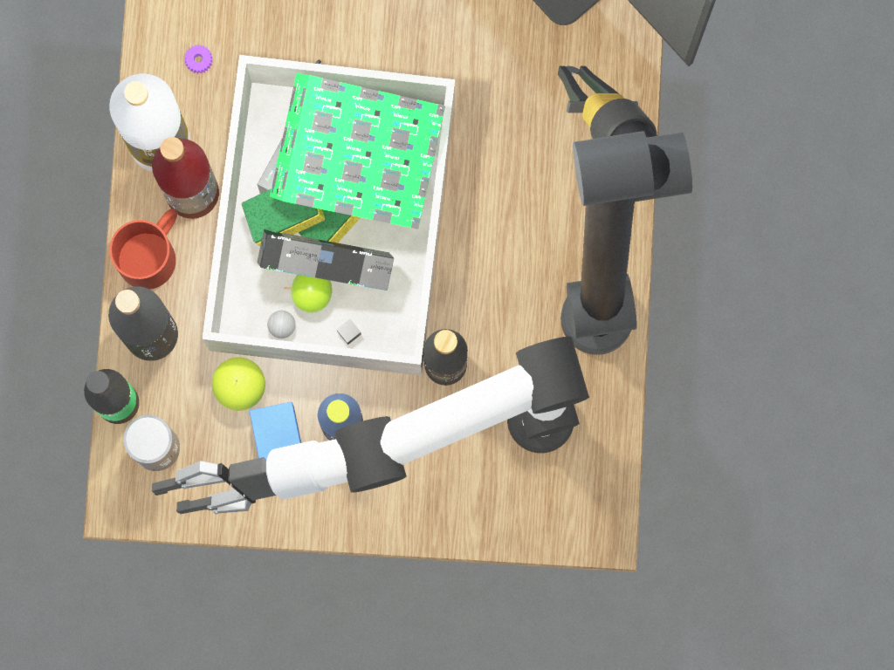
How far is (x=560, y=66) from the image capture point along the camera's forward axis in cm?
369.0

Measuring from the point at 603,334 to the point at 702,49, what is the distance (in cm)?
103.7

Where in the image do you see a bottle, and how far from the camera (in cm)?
(185, 177), 375.2 cm

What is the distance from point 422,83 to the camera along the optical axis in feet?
12.694

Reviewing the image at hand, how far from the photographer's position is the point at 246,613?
4641 millimetres

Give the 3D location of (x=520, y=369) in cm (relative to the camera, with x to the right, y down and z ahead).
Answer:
(9.0, 4.2, 342.4)

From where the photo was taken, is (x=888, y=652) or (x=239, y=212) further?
(x=888, y=652)

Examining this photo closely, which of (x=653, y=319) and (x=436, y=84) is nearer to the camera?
(x=436, y=84)

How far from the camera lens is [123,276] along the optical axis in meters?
3.879

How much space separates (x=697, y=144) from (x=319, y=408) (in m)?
1.190

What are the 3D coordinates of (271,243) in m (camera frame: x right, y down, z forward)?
(-0.240, -0.125, 3.822)

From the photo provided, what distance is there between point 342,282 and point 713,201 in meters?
1.080

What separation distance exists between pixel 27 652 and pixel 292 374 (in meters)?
0.968

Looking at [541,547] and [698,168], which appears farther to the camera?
[698,168]

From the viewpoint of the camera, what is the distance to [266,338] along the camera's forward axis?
3.936m

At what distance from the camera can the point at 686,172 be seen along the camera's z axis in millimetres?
3452

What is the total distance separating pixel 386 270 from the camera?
12.665 ft

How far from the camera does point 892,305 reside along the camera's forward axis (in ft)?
15.467
